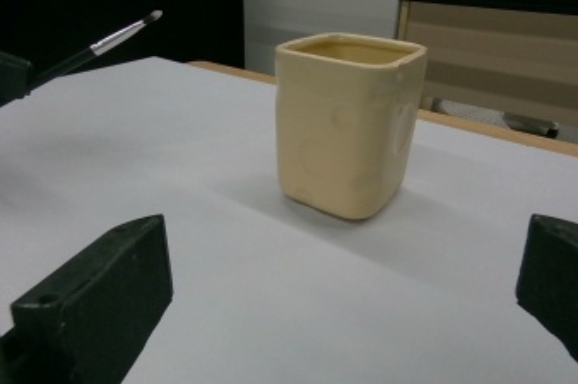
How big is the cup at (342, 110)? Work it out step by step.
True span ≈ 13.1 cm
Edge pixels: (328, 212), (354, 34)
Span in the image = sqrt((354 - 328)^2 + (212 - 34)^2) = 180 px
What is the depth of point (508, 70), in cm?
126.9
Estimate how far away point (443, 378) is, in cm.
16.6
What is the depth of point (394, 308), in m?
0.198
